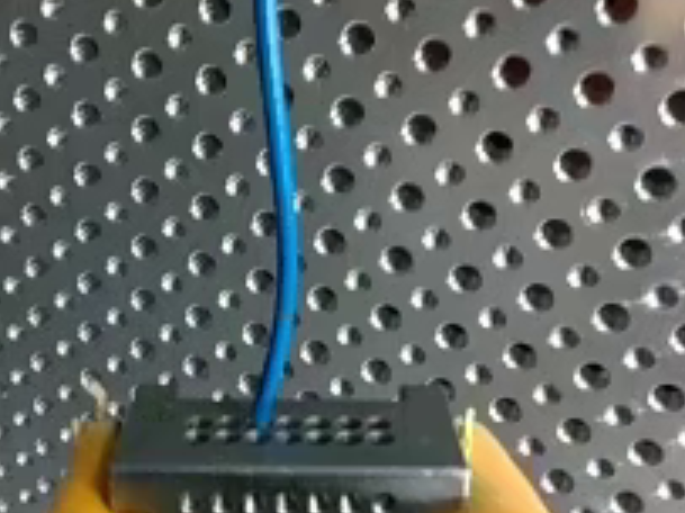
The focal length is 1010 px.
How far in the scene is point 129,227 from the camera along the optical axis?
0.317 metres

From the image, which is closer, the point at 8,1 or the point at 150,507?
the point at 150,507

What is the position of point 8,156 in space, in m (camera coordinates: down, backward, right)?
(-0.032, -0.319, -0.106)

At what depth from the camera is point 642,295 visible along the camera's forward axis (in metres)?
0.274

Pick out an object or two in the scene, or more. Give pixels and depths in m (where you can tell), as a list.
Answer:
- black connector [288, 467]: 0.112 m
- blue cable [278, 187]

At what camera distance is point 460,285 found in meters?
0.291

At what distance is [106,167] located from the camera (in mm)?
309

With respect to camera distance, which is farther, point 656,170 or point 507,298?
point 507,298

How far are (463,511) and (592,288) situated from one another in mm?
172

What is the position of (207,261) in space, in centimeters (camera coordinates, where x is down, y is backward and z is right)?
(0.2, -31.8, -4.3)

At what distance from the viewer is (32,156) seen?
1.050ft

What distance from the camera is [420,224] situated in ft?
0.935

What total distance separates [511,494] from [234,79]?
0.610 ft

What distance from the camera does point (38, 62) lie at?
0.299 meters

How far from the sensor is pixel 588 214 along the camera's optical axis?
0.883 ft

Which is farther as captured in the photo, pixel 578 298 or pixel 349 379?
pixel 349 379

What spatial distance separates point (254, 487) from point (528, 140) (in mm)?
171

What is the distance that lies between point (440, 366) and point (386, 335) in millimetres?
18
